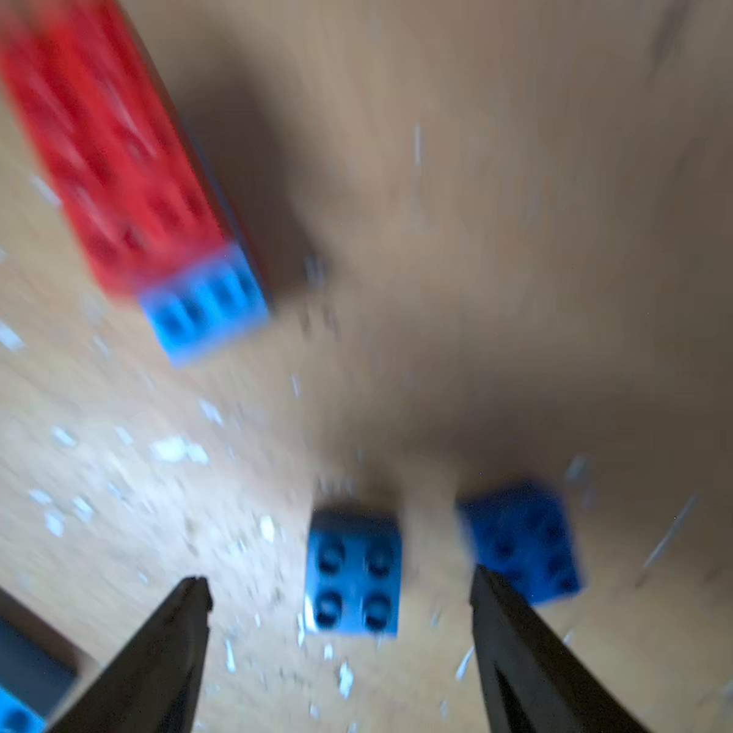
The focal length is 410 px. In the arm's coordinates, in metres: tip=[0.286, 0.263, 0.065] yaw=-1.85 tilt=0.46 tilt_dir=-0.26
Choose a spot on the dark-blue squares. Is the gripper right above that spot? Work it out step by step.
Dark-blue squares: at (351, 574)
Spot straight below the gripper: (329, 523)
Gap right in the image: about 0.007 m
Gap up in the image: about -0.014 m
Image right, in the arm's axes = (cos(yaw), sin(yaw)) = (cos(-1.85), sin(-1.85)) = (-0.276, -0.961)
Image up, in the arm's axes = (-sin(yaw), cos(yaw)) = (0.961, -0.276)
Move = gap right * image right + gap up * image up = 0.007 * (-0.276, -0.961) + (-0.014) * (0.961, -0.276) = (-0.015, -0.003) m
New position = tip + move = (0.286, 0.263) + (-0.015, -0.003) = (0.271, 0.260) m
Length of the move = sqrt((-0.015)^2 + (-0.003)^2) = 0.015 m
Lined up (within 0.02 m)? 0.015 < 0.02, so yes
